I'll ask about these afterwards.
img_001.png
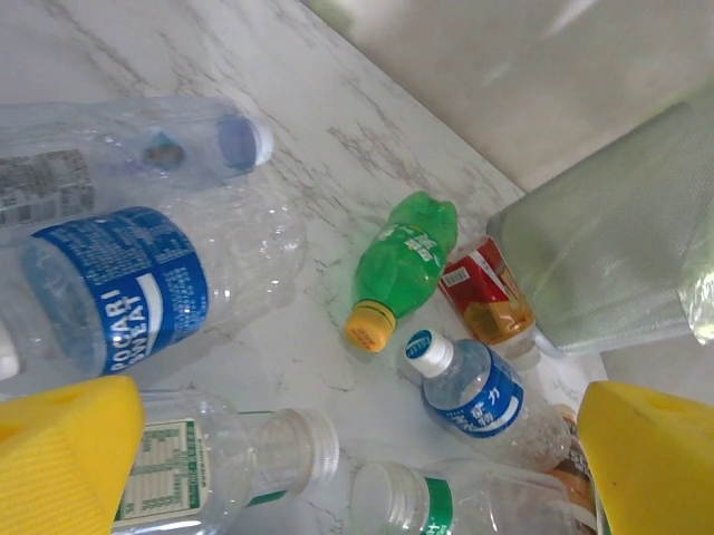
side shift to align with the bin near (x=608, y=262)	248 millimeters to the right
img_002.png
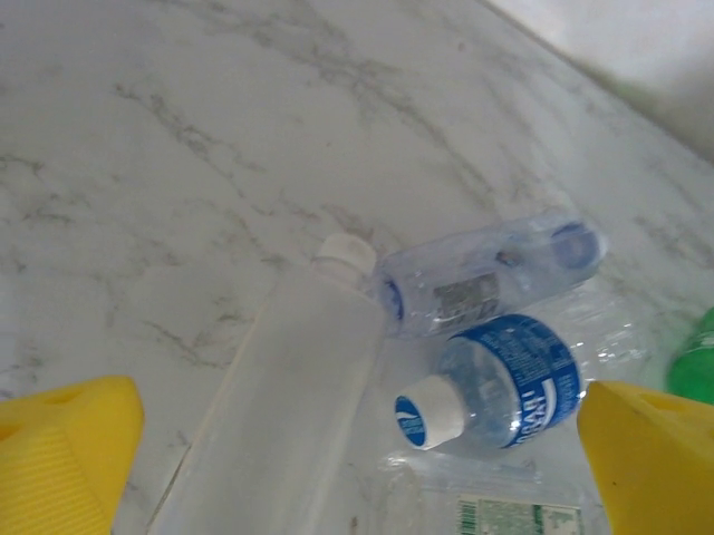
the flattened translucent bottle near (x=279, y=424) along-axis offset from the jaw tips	80 millimeters
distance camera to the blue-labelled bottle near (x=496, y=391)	210 millimeters
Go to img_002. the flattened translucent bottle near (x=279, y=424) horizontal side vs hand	Left
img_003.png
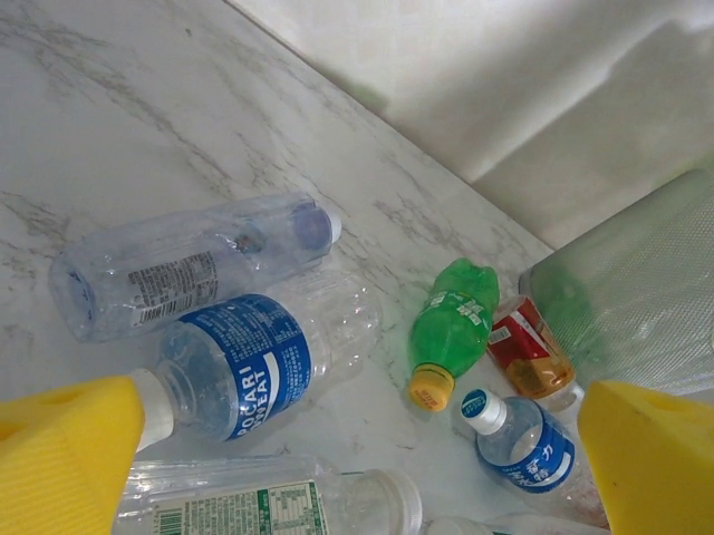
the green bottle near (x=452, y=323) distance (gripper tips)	257 millimeters
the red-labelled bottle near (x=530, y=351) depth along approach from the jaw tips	259 millimeters
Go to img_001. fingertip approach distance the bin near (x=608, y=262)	318 millimeters
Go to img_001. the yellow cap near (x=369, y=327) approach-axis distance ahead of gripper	156 millimeters
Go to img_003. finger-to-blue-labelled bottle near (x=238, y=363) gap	105 millimeters
